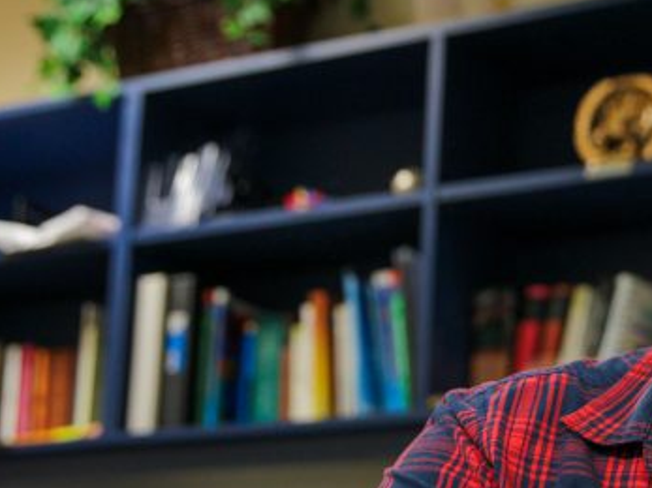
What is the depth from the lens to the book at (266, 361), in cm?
314.1
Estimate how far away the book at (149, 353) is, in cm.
318.2
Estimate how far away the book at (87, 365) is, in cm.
334.8
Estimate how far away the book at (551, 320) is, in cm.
291.2
